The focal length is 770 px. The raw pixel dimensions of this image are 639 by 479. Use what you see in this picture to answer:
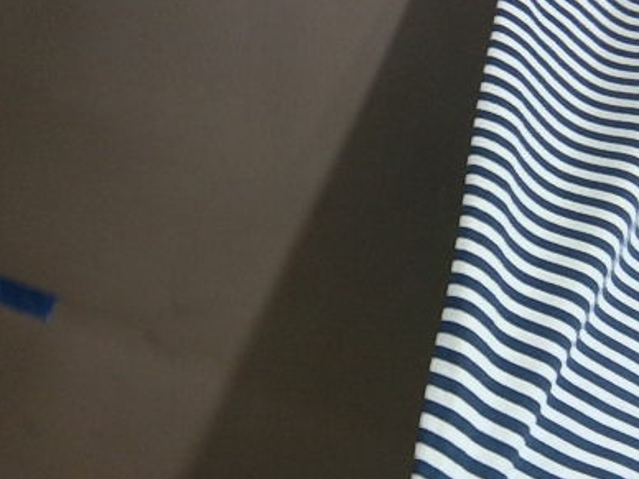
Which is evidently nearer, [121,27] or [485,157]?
[485,157]

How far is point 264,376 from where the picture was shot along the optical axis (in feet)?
0.964

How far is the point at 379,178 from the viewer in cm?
30.4

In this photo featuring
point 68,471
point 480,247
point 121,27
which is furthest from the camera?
point 121,27

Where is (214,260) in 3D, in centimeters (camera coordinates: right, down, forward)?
(-4.0, 0.8, 29.5)

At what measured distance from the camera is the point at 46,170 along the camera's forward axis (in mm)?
294

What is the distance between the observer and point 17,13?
30.1 centimetres

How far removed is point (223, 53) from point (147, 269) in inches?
3.63

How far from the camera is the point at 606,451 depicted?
0.254m

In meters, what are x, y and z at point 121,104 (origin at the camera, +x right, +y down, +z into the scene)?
(-0.077, -0.053, 0.303)

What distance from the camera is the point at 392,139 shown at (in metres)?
0.307

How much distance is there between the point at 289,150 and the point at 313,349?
79 mm

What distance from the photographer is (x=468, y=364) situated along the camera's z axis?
0.738 feet

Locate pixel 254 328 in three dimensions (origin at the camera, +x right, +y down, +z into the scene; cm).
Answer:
(-2.5, 3.4, 29.5)

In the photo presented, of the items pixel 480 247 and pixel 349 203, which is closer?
pixel 480 247

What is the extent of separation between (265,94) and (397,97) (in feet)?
0.174

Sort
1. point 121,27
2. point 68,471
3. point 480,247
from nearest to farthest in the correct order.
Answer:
point 480,247, point 68,471, point 121,27

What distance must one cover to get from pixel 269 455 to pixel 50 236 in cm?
11.7

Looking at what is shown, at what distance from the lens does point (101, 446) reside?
28.8 centimetres

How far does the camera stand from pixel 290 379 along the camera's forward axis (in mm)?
295

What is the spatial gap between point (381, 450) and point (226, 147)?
0.435ft

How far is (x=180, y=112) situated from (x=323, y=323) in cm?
10.1
